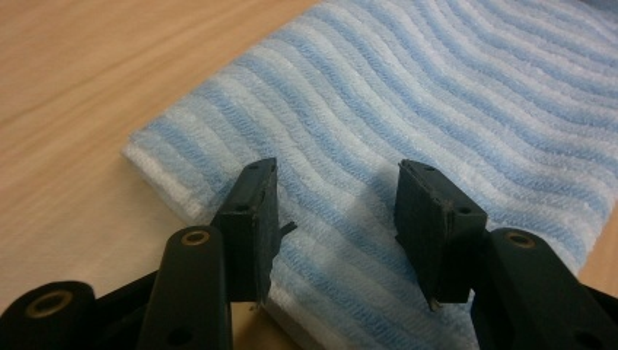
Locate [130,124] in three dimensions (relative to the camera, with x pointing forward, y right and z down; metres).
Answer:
(0.123, -0.070, -0.020)

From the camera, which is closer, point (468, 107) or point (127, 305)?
point (127, 305)

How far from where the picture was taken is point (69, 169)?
0.371ft

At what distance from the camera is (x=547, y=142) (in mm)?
140

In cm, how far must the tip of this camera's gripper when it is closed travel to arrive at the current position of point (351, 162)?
1.3

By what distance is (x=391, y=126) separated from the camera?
129 millimetres

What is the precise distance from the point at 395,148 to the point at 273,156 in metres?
0.049

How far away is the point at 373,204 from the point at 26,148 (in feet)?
0.411

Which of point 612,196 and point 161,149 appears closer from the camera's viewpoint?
point 161,149

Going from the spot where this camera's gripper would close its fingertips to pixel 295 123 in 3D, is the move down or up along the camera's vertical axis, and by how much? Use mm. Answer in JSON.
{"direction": "up", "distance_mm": 27}

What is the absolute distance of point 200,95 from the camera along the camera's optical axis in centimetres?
12.4

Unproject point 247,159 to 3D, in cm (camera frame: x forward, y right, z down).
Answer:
(10.3, -2.0, -0.5)

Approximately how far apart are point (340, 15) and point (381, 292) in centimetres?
12.4

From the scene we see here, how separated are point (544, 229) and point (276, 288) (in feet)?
0.303

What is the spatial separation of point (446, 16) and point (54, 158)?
19.1cm

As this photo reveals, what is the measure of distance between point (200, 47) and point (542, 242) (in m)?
0.142

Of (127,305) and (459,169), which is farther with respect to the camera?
(459,169)

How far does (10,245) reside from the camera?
0.102 meters

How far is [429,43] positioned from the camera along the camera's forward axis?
0.522 ft

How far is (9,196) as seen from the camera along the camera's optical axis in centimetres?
10.7

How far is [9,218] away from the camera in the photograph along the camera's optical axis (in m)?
0.105

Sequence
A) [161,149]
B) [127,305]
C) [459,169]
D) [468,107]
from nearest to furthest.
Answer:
[127,305], [161,149], [459,169], [468,107]

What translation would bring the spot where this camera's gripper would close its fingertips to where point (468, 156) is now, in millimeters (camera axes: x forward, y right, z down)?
(14, 55, -15)

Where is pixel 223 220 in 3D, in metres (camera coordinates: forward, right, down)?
(0.071, -0.019, 0.010)

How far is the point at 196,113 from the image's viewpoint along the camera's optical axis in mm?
105

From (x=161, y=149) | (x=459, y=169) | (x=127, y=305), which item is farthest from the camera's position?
(x=459, y=169)

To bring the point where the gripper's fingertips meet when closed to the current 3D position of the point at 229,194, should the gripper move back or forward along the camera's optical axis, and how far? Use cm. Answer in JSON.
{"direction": "back", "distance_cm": 3.4}
